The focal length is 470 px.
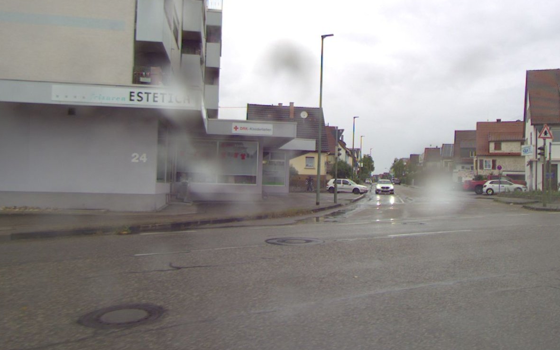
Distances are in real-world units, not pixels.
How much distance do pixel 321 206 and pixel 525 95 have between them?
39.8 meters

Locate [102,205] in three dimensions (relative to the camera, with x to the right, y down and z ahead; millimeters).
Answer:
(-6082, 992, 16221)

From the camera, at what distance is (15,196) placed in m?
16.2

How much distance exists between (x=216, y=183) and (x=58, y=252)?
9294mm

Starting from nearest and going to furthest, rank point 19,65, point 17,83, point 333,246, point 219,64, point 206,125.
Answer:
point 333,246, point 17,83, point 19,65, point 206,125, point 219,64

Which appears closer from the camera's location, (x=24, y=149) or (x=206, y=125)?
(x=24, y=149)

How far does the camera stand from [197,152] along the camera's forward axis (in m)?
24.3

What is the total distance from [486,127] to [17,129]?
67464 millimetres

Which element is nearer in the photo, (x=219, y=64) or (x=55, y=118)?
(x=55, y=118)

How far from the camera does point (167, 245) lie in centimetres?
878

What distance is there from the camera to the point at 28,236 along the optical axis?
10305 millimetres

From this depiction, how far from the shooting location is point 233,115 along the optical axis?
23013 millimetres

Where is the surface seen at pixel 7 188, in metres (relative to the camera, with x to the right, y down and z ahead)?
(-9.23, 0.45, 16.18)

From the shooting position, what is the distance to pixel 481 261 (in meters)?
7.63

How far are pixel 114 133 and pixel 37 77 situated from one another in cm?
297

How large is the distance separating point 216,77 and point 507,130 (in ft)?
166

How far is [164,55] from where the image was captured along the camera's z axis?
783 inches

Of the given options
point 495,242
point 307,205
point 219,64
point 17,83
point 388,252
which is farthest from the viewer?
point 219,64

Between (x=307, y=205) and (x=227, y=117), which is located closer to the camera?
(x=307, y=205)

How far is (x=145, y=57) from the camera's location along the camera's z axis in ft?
65.0

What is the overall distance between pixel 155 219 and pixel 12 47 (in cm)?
854

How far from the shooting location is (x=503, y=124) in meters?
69.1

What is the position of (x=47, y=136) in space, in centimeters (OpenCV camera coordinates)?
(-804, -129, 1642)
